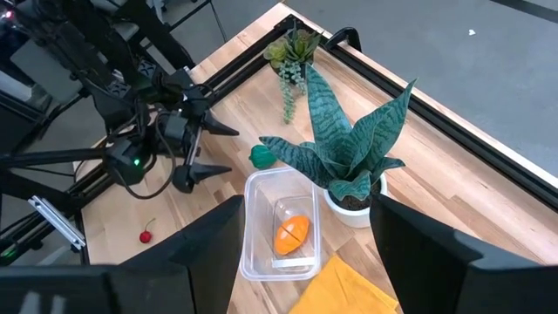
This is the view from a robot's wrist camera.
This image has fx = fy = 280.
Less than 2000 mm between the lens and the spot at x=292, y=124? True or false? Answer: true
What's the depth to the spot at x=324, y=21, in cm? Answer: 205 cm
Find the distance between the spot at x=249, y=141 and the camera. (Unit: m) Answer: 0.63 m
